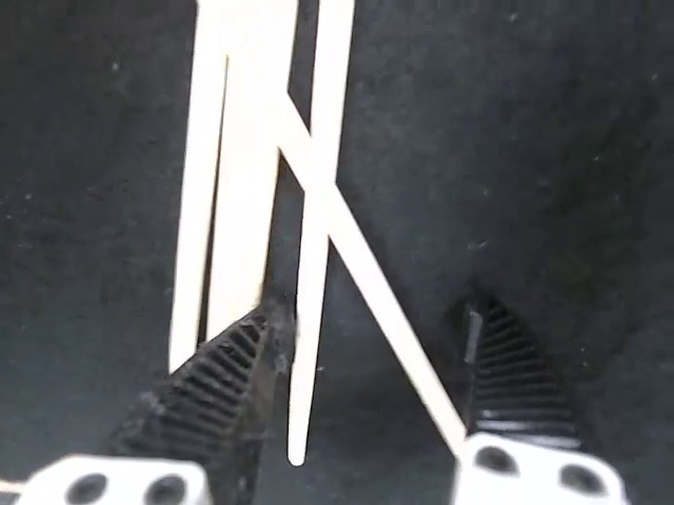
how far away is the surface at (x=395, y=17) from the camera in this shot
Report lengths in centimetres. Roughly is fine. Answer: 9 centimetres
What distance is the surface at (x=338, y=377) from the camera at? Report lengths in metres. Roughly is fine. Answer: 0.13 metres
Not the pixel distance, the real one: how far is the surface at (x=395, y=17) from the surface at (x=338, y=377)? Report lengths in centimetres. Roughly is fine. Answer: 9 centimetres
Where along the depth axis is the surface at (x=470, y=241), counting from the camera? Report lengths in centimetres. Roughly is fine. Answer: 11 centimetres
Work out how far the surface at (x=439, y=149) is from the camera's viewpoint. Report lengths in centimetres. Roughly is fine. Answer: 10 centimetres
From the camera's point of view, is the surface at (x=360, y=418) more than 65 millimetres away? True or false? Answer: true
